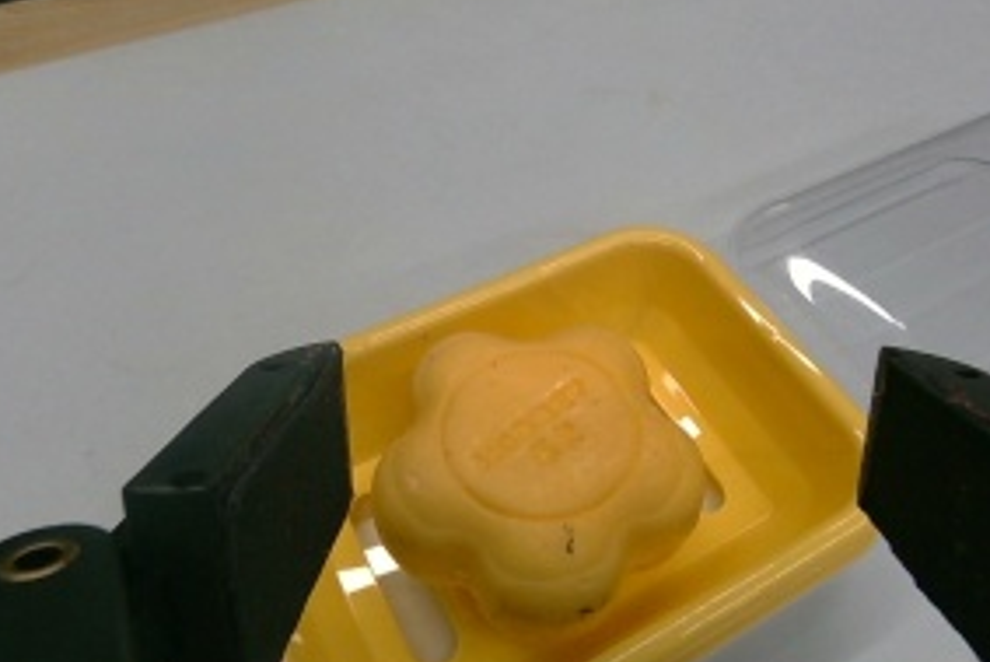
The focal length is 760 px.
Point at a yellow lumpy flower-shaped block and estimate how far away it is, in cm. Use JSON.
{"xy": [540, 485], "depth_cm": 13.9}
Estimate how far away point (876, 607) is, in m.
0.17
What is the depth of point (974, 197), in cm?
25.6
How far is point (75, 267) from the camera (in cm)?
22.6
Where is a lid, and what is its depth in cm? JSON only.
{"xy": [988, 253], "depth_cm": 24.1}
